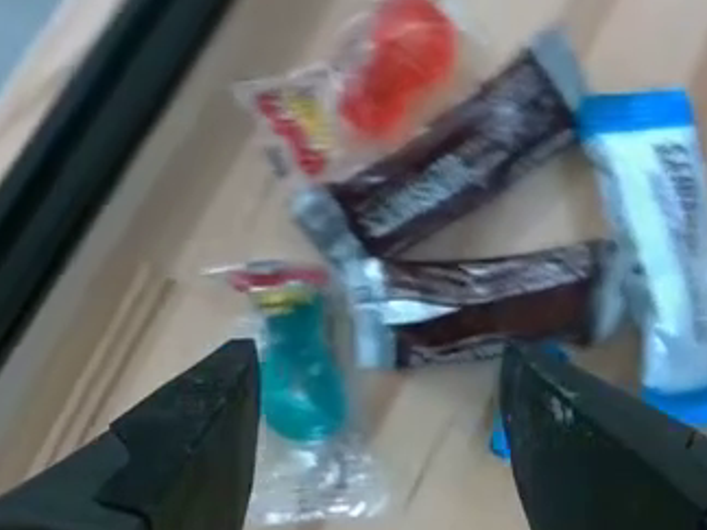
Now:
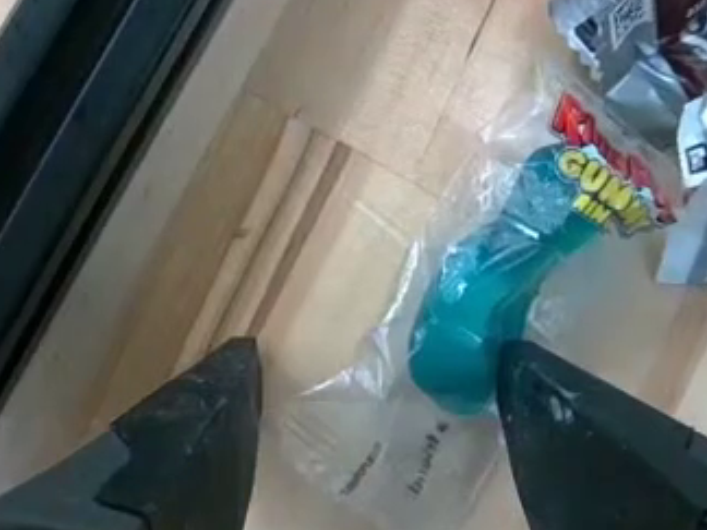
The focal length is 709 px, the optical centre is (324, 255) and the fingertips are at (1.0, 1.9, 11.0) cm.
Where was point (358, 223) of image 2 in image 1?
[175, 328]
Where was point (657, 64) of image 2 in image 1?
[350, 236]
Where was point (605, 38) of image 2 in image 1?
[319, 221]
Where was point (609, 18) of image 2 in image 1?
[315, 211]
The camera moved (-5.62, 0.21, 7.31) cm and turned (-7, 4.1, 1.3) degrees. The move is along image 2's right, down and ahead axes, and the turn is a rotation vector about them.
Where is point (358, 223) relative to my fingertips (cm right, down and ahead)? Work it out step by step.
Match in image 1: (175, 328)
Lens distortion: small
Corrected for the turn = (175, 328) rotated by (7, -4.1, -1.3) degrees = (123, 246)
Parallax in x = 123 - 358 = -235 px
Pixels from centre = 123 - 324 = -201 px
Depth = (focal length · move right - pixels from centre · move ahead) / parallax = (709 · (-5.62) - (-201) · 7.31) / (-235) = (-3984.58 - (-1469.31)) / (-235) = -2515.27 / (-235) = 10.7 cm
Right of the camera = (x - centre x) · depth / focal length = (358 - 324) · 10.7 / 709 = 0.5 cm
Down from the camera = (y - centre y) · depth / focal length = (223 - 255) · 10.7 / 709 = -0.5 cm
From the fingertips = (right, down, depth) - fingertips = (0.5, -0.5, 10.7) - (1.0, 1.9, 11.0) = (-0.5, -2.4, -0.3) cm
Would closing now pinch that exact spot? no
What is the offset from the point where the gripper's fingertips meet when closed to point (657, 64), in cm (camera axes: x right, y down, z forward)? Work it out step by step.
Match in image 1: (350, 236)
Lens distortion: small
Corrected for the turn = (350, 236) rotated by (7, -4.1, -1.3) degrees = (298, 149)
Parallax in x = 298 - 657 = -359 px
Pixels from centre = 298 - 324 = -26 px
Depth = (focal length · move right - pixels from centre · move ahead) / parallax = (709 · (-5.62) - (-26) · 7.31) / (-359) = (-3984.58 - (-190.06)) / (-359) = -3794.52 / (-359) = 10.6 cm
Right of the camera = (x - centre x) · depth / focal length = (657 - 324) · 10.6 / 709 = 5.0 cm
Down from the camera = (y - centre y) · depth / focal length = (64 - 255) · 10.6 / 709 = -2.9 cm
From the fingertips = (right, down, depth) - fingertips = (5.0, -2.9, 10.6) - (1.0, 1.9, 11.0) = (4.0, -4.8, -0.4) cm
Would closing now pinch that exact spot? no
